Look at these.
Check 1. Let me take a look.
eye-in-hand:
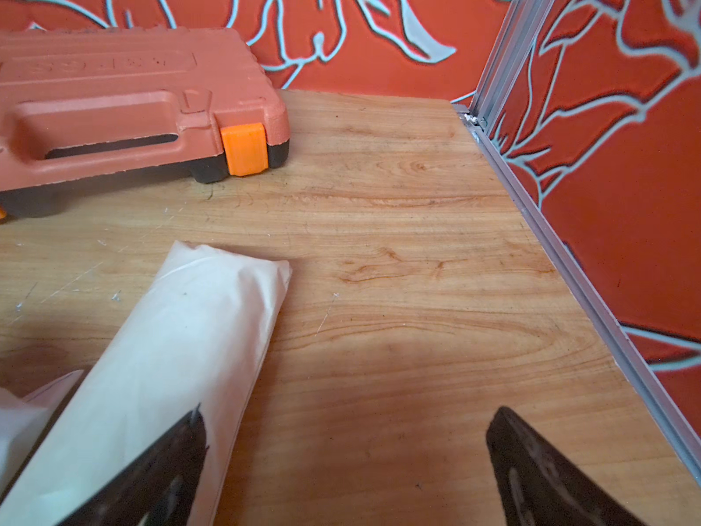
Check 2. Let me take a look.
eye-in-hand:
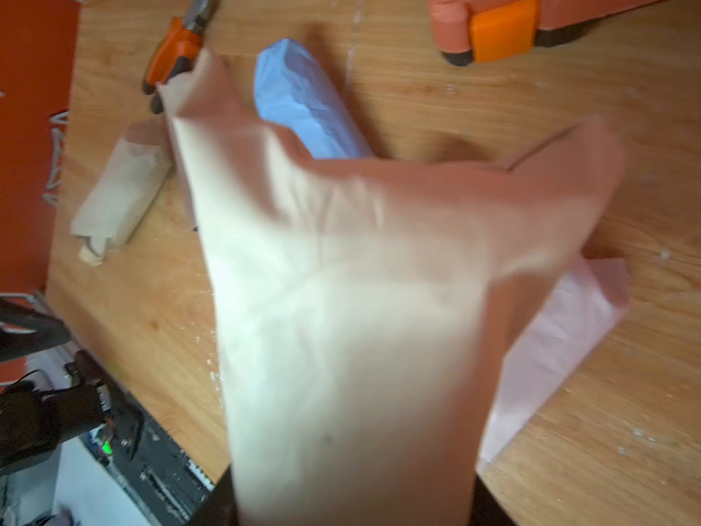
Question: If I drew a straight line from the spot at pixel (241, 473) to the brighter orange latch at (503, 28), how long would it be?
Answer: 23.4 cm

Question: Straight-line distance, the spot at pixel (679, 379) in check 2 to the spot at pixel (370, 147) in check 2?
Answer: 24.6 cm

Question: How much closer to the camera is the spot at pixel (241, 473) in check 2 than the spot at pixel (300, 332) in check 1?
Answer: 12.6 cm

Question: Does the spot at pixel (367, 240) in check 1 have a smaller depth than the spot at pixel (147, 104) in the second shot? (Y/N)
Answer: Y

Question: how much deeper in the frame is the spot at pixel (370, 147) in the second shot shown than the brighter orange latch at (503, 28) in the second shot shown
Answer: 7.9 cm

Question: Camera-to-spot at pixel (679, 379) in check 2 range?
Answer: 17.1 cm

